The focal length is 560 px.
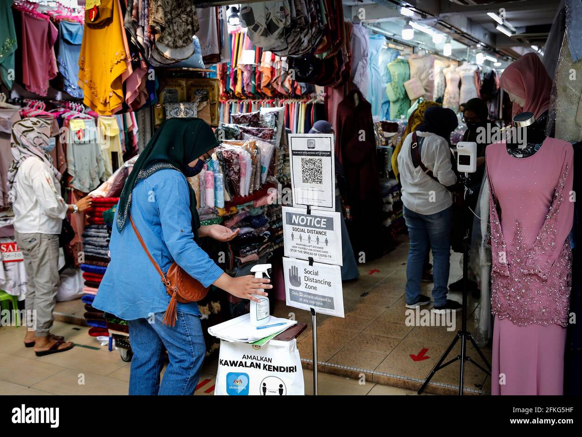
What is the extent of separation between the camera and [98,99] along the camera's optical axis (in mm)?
3810

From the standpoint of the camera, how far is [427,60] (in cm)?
835

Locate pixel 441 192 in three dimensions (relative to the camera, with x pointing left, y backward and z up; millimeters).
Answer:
(-1249, -4618, 213)

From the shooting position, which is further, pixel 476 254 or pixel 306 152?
pixel 476 254

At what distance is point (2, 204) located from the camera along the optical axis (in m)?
5.00

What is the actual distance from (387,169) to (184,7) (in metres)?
4.03

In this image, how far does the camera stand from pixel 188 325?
105 inches

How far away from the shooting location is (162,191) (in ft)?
8.31

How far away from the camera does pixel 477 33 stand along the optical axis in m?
8.41

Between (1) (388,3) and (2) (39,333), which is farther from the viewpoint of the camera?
(1) (388,3)

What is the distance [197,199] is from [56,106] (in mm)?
2879

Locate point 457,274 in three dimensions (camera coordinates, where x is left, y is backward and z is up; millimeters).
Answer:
(-1820, -6070, -613)

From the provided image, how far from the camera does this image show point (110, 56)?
12.0ft

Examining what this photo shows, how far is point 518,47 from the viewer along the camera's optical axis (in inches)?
418

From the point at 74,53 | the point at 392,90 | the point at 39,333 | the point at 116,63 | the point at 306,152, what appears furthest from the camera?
the point at 392,90

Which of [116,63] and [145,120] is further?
[145,120]

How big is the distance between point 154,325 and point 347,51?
404 cm

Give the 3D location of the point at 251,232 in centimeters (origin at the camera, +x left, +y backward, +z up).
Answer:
(31, -440, -11)

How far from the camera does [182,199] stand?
2542mm

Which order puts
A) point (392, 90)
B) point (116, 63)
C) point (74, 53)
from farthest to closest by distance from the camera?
point (392, 90) → point (74, 53) → point (116, 63)

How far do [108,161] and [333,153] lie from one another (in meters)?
3.71

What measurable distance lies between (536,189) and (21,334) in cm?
430
